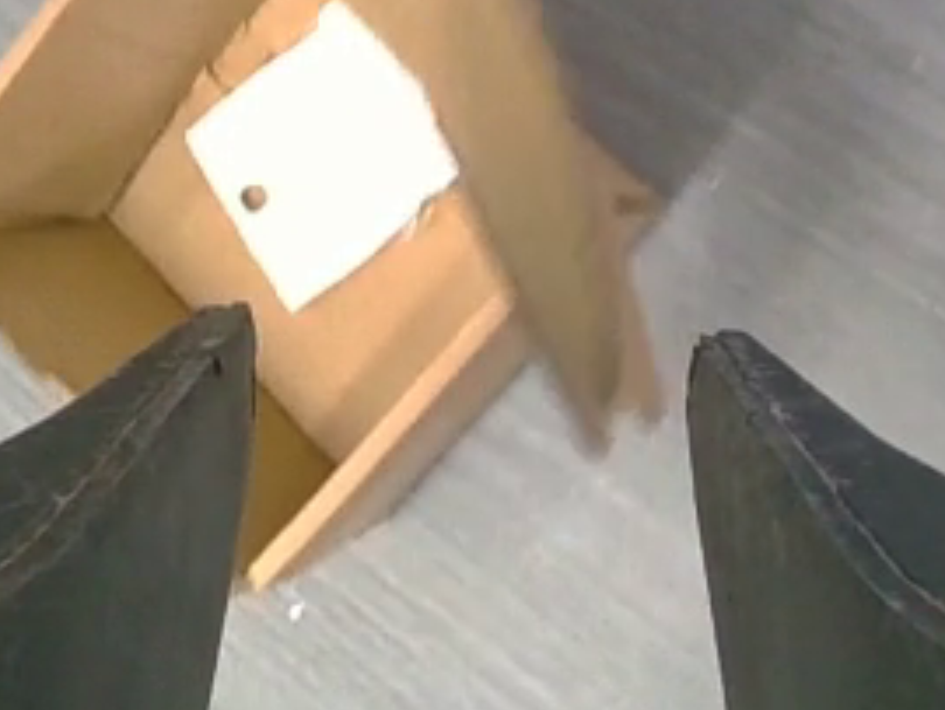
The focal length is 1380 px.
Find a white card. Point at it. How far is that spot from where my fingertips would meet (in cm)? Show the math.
Where the fingertips would meet: pixel (466, 350), depth ≈ 14.9 cm
White card: pixel (323, 159), depth ≈ 32.7 cm
Forward = object depth - fingertip depth = 32.7 - 14.9 = 17.8 cm
Right of the fingertips ≈ -3.7 cm
Down from the fingertips ≈ -2.4 cm
Distance = √(forward² + right² + down²) = √(17.8² + (-3.7)² + (-2.4)²) = 18.3 cm
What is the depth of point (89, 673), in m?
0.09
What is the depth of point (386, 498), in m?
0.30
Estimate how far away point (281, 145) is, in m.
0.33
